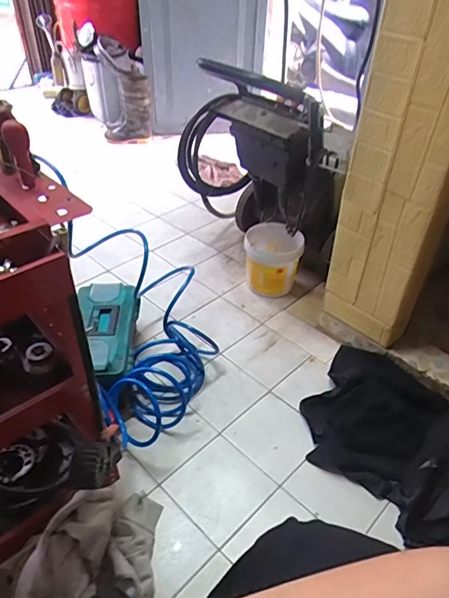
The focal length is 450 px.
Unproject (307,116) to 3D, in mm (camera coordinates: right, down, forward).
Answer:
(237, -523, 1288)

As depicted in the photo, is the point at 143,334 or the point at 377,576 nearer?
the point at 377,576

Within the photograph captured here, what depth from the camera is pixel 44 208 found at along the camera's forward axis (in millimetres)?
646

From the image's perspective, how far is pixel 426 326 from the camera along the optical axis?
1.53m

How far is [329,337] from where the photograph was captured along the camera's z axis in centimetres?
149.3

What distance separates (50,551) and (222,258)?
4.177 feet

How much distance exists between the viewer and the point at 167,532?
98.7 cm

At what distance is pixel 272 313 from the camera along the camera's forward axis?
5.211ft

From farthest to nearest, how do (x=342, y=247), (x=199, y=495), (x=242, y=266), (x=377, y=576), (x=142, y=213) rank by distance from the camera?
(x=142, y=213)
(x=242, y=266)
(x=342, y=247)
(x=199, y=495)
(x=377, y=576)

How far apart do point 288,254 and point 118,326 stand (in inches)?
26.19

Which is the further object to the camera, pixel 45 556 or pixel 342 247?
pixel 342 247

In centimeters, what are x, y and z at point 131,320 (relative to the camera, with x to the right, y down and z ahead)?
(-27.2, 6.4, 130.6)

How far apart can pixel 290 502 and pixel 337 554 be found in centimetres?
62.8

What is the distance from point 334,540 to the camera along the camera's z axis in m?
0.47

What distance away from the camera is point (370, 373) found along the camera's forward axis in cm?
128.2

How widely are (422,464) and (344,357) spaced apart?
403 mm

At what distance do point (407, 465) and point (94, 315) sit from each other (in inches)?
35.84

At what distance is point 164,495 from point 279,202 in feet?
3.52

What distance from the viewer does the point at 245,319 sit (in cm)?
158.5

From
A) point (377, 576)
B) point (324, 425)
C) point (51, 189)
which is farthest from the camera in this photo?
point (324, 425)

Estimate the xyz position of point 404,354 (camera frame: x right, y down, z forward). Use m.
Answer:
(0.549, 0.170, 1.366)

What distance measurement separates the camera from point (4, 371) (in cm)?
82.1
